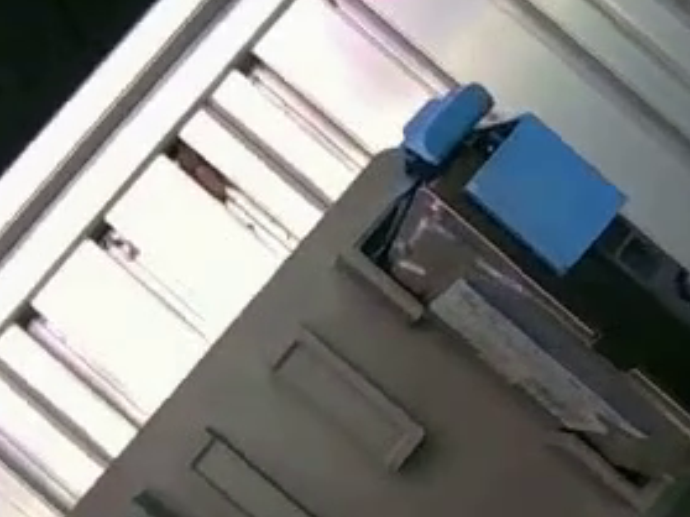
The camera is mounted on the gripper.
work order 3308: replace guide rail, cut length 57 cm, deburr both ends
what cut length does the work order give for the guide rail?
the guide rail's cut length is 57 cm.

What depth would a depth sensor at the camera report for the surface at (656, 33)? Use a full sentence.
The picture puts the surface at (656, 33) at a depth of 359mm.

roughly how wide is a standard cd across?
about 12 cm

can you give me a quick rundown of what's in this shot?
a flat grey surface with rectangular outlines and raised edges runs diagonally across the view, with a couple of bright blue pieces and a rough-looking grey bar near it. a bright white slatted structure fills the left side, and the top left corner is dark. the picture is tilted and a bit blurry.

Find the depth of the spot at (686, 342). Use a full sentence.
The camera is separated from the spot at (686, 342) by 191mm.

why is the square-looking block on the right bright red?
it's actually blue, not red

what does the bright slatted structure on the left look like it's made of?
it looks like painted metal, though the glare makes it hard to be certain.

